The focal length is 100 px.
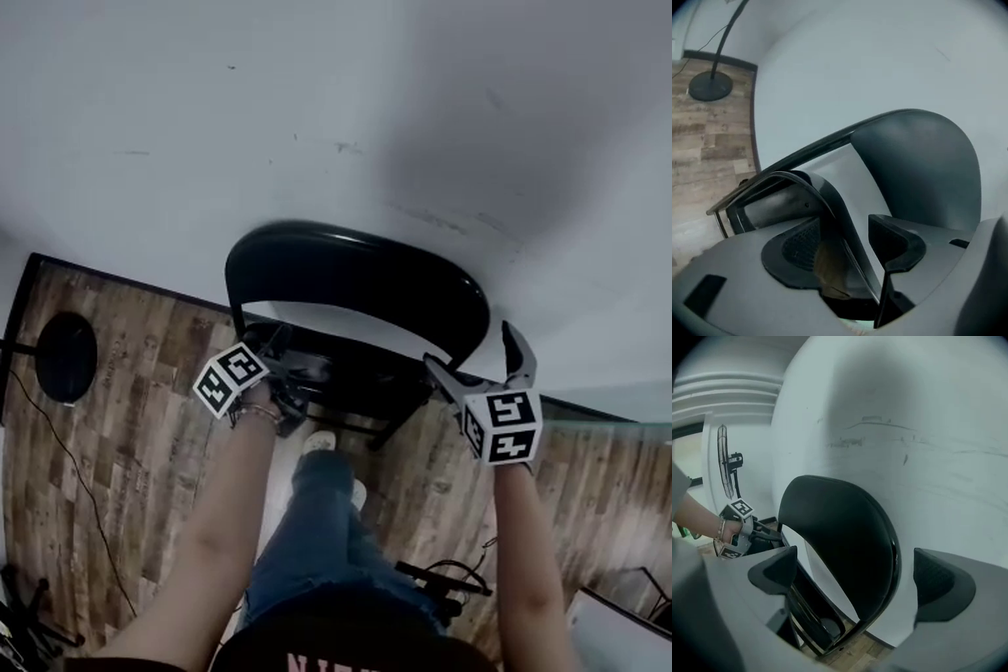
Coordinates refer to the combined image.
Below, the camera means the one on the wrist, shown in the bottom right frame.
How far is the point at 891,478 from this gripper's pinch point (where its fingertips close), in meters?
0.109

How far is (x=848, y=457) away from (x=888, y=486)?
0.308 ft

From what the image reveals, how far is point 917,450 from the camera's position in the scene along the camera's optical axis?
3.51 inches

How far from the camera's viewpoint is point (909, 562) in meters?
0.119

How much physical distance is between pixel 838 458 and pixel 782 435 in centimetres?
65.4

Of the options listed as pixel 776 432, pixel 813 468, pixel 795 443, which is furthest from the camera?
pixel 776 432

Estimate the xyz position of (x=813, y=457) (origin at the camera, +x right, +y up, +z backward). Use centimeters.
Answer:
(-7.9, 13.2, -26.9)

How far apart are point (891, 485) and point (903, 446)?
0.183ft

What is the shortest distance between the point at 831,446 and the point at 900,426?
14.9 cm

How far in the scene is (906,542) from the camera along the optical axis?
0.121 m

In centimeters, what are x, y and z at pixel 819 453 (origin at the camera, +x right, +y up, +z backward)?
(-5.7, 13.1, -24.4)

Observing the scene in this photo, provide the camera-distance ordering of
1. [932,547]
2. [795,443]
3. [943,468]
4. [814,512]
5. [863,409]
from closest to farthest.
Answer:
[943,468] → [932,547] → [863,409] → [814,512] → [795,443]

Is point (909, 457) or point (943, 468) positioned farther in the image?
point (909, 457)

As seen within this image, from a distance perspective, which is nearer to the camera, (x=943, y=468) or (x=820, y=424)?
(x=943, y=468)

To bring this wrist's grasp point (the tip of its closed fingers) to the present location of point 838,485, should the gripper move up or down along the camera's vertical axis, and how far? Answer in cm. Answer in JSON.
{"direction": "up", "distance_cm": 8.3}

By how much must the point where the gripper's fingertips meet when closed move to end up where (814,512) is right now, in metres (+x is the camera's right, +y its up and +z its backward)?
(-0.063, 0.031, -0.110)

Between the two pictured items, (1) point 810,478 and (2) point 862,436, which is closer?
(2) point 862,436

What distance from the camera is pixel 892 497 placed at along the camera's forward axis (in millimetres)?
127

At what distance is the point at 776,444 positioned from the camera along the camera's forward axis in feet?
2.359

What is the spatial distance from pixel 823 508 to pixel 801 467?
23.2cm

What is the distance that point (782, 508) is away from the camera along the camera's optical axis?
35.0 centimetres

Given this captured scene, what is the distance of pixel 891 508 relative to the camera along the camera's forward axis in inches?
5.14

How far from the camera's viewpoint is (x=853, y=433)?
0.504 ft

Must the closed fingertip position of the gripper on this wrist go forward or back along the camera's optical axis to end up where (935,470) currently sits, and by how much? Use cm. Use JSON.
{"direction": "back", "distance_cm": 2.9}

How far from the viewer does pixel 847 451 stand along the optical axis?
6.84 inches

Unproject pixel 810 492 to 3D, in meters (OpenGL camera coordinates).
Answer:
(-0.068, 0.026, -0.228)
